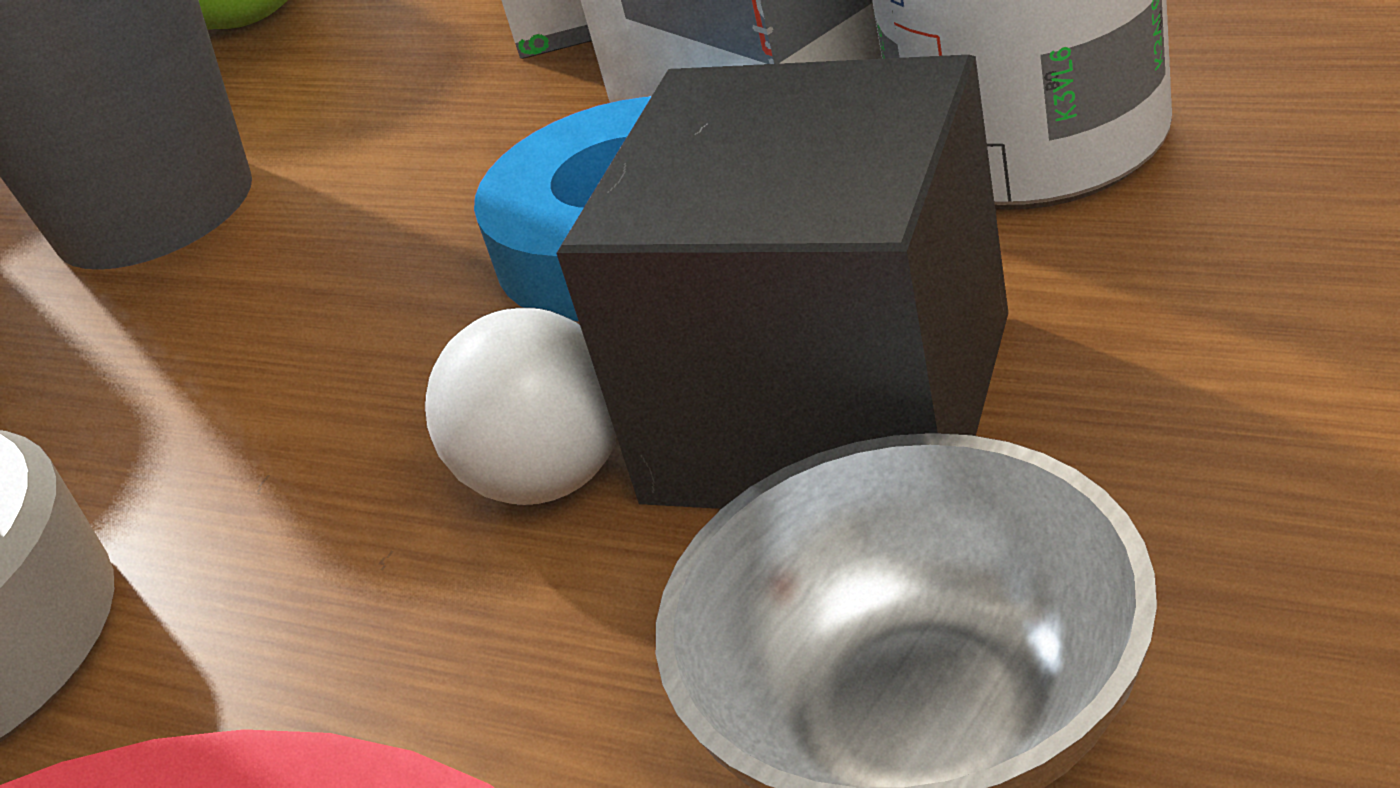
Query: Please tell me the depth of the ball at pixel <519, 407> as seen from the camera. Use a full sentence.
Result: The depth of the ball at pixel <519, 407> is 316 millimeters.
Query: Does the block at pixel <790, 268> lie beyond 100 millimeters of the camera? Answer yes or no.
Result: Yes.
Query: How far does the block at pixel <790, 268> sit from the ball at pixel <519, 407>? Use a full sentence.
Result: From the ball at pixel <519, 407> to the block at pixel <790, 268> it is 65 millimeters.
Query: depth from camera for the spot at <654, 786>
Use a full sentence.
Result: Measured from the camera, the spot at <654, 786> is 279 millimeters away.
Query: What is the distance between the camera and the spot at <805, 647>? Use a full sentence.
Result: From where the picture was taken, the spot at <805, 647> is about 288 millimeters away.
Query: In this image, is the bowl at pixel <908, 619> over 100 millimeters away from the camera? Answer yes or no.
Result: Yes.
